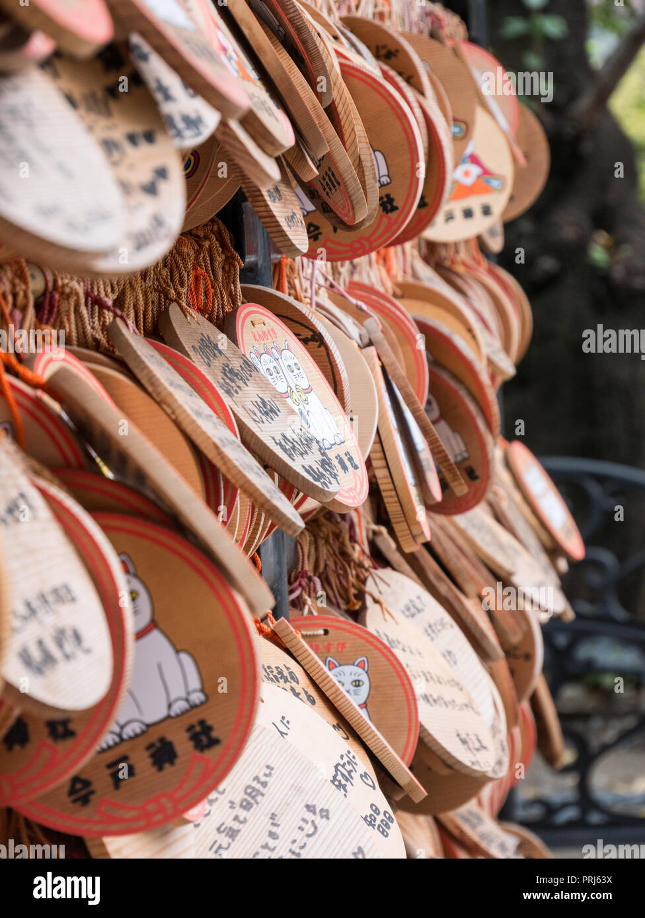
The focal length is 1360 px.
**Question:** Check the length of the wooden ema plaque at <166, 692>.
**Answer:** roughly 8.5 centimetres

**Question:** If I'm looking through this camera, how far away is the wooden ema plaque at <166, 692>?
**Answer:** roughly 40.5 centimetres

